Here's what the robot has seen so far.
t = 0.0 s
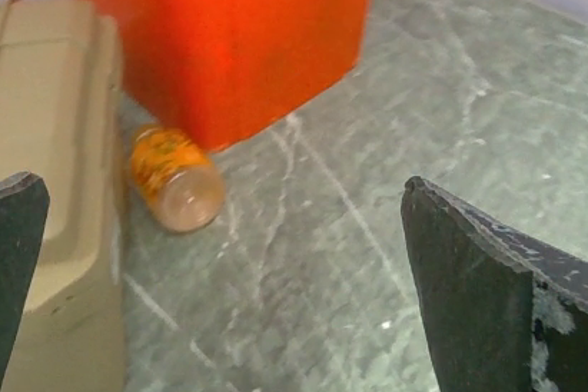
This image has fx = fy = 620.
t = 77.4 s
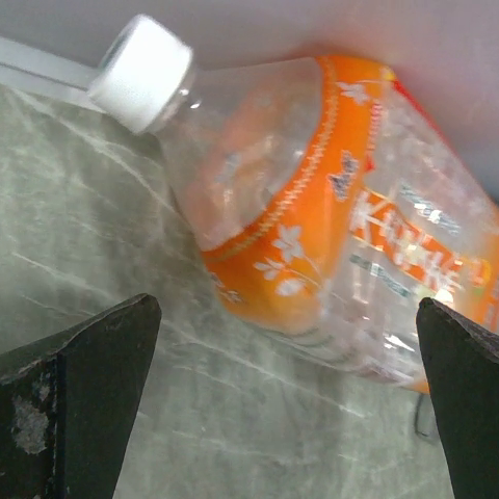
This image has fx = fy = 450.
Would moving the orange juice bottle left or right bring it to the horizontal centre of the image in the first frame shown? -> right
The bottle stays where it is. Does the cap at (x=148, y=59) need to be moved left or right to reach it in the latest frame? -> right
